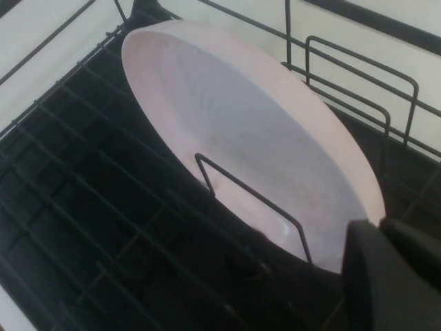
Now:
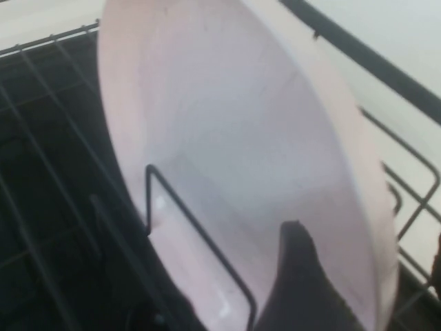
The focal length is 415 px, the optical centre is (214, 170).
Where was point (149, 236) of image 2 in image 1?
[215, 197]
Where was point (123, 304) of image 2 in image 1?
[215, 249]
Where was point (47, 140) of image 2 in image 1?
[112, 150]
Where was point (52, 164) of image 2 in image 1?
[124, 167]
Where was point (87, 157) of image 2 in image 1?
[146, 152]
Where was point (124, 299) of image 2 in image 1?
[215, 245]
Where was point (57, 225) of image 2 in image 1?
[147, 210]
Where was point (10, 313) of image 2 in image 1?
[143, 280]
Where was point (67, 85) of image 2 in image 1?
[108, 100]
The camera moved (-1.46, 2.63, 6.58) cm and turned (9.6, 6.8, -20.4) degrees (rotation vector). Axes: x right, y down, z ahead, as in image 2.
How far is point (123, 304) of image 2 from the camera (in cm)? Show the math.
Match in image 1: (215, 249)
Lens distortion: small
With the camera's turn undone = (215, 249) rotated by (-9.6, -6.8, 20.4) degrees = (123, 310)
Parallax in y = 310 - 304 = 6 px, too small to triangulate
Depth by eye ≈ 24.7 cm
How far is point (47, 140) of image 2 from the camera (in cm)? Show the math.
Match in image 1: (112, 150)
Lens distortion: small
With the camera's turn undone = (112, 150) rotated by (-9.6, -6.8, 20.4) degrees = (61, 174)
Parallax in y = 174 - 140 = 34 px
Pixels from centre = 174 - 170 = 4 px
Depth = (focal length * move down - pixels from centre * move ahead) / parallax = (415 * 2.63 - 4 * 6.58) / 34 = (1091.45 - 26.32) / 34 = 1065.13 / 34 = 31.3 cm
